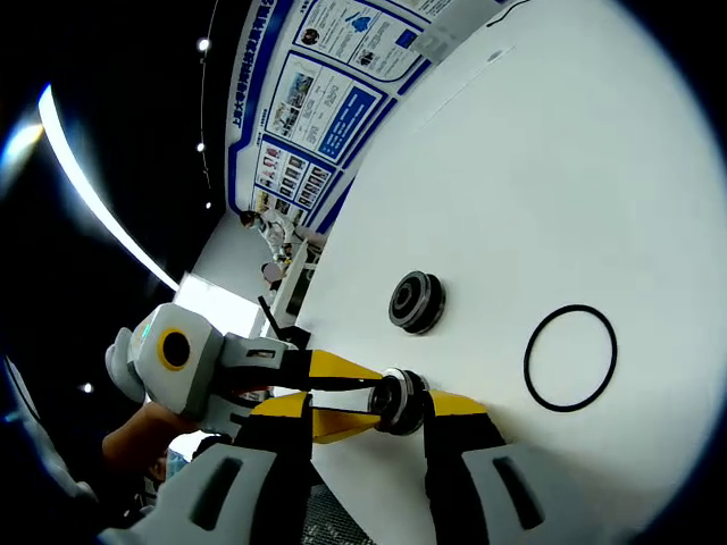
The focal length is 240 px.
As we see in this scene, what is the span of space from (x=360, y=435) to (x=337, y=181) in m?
3.112

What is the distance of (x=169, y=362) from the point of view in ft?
0.359

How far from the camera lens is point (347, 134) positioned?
223.8 cm

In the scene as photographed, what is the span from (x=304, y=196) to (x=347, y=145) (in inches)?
46.12

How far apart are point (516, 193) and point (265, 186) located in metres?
3.755

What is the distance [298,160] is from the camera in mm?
2681

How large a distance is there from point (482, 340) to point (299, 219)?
4.020 metres

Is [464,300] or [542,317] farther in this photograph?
[464,300]

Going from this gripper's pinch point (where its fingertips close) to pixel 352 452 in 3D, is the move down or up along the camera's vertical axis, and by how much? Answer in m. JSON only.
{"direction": "down", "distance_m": 0.081}

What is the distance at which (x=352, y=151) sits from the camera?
2.451m

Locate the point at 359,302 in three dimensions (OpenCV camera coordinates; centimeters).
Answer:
(-1.1, 2.7, 29.6)

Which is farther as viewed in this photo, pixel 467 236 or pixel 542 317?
pixel 467 236

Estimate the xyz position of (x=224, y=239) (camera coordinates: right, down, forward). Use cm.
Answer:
(-268.8, -78.5, 388.2)

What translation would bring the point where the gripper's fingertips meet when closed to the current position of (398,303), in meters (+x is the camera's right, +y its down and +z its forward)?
(0.017, -0.046, 0.043)

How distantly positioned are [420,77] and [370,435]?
235.1 centimetres

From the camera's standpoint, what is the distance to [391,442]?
13.5 centimetres

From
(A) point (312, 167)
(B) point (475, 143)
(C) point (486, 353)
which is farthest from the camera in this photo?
(A) point (312, 167)

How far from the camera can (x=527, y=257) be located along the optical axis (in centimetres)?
10.8

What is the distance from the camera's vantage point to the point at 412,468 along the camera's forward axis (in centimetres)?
10.8

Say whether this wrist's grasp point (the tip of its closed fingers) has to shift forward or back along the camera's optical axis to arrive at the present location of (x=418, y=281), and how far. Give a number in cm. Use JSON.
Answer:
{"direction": "forward", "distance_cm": 3.7}

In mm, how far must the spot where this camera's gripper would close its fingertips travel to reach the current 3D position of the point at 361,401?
79

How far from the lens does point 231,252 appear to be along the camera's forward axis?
12.730 ft

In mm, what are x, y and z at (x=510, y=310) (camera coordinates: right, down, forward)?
(72, 15, 106)

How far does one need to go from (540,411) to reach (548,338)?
0.104ft

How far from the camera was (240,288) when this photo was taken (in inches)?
149.81

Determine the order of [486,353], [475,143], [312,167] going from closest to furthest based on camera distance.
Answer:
[486,353]
[475,143]
[312,167]

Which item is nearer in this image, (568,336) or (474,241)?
(568,336)
